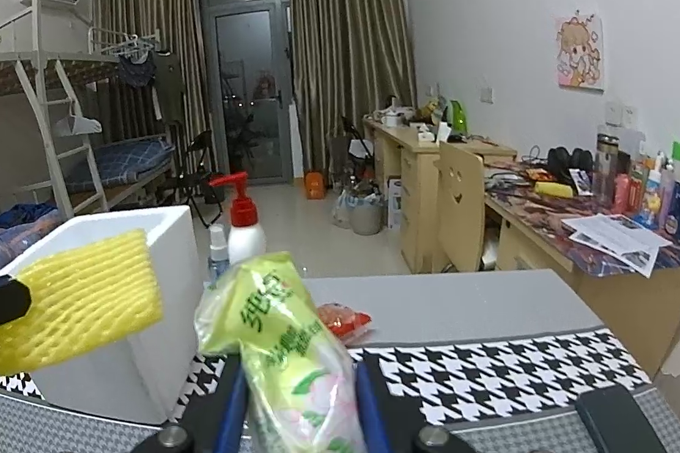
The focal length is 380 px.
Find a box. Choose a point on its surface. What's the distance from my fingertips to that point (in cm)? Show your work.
Where the fingertips would meet: at (304, 373), depth ≈ 12.9 cm
Box: at (391, 194), depth ≈ 254.4 cm
Ahead = object depth - fingertip depth = 254.4 - 12.9 = 241.5 cm
Right of the fingertips ≈ 62.7 cm
Down from the fingertips ≈ -56.6 cm
Distance = √(ahead² + right² + down²) = √(241.5² + 62.7² + (-56.6)²) = 255.8 cm
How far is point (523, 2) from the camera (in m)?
1.214
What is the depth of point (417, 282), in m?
0.538
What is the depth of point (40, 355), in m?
0.142
